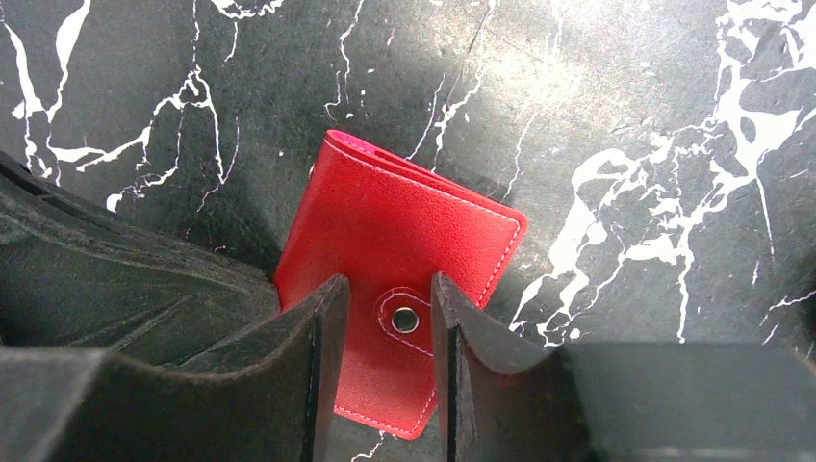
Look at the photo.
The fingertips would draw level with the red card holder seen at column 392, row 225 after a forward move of 0.013 metres.
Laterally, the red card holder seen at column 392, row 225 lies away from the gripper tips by 0.002 metres to the right.
